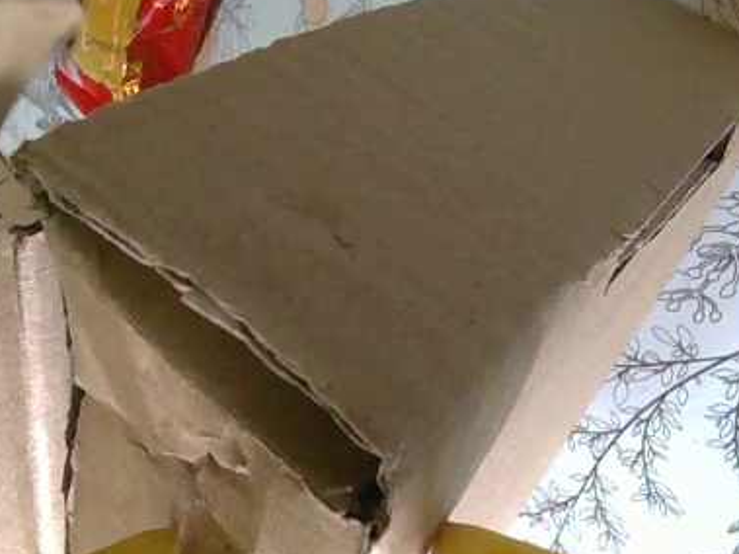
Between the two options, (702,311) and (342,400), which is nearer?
(342,400)

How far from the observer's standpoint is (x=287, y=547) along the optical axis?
2.96 inches

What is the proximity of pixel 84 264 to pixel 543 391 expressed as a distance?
66 mm

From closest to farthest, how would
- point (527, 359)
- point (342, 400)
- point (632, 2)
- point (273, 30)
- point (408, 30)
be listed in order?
point (342, 400)
point (527, 359)
point (408, 30)
point (632, 2)
point (273, 30)

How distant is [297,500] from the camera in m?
0.070

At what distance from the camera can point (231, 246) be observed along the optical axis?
0.079 meters

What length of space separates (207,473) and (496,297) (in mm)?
37

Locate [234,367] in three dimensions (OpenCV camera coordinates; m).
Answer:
(-0.014, 0.009, 0.076)

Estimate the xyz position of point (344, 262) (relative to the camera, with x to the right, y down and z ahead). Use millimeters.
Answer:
(-3, -2, 82)

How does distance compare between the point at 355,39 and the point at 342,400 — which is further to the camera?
the point at 355,39

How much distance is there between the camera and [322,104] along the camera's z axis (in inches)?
4.15

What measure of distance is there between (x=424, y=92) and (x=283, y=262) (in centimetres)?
4.7

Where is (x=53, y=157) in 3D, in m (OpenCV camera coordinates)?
(-0.035, -0.013, 0.082)

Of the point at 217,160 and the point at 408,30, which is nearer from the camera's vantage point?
the point at 217,160

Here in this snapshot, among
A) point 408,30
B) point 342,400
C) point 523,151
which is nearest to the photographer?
point 342,400

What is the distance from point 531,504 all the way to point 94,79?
24.5 centimetres

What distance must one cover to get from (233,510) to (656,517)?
0.193 metres

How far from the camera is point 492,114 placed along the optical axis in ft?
0.381

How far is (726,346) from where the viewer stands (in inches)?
8.01

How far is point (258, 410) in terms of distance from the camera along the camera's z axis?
73 mm

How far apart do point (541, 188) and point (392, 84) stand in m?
0.028

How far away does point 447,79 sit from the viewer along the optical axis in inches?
4.75

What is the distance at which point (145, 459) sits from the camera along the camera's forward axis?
89 mm
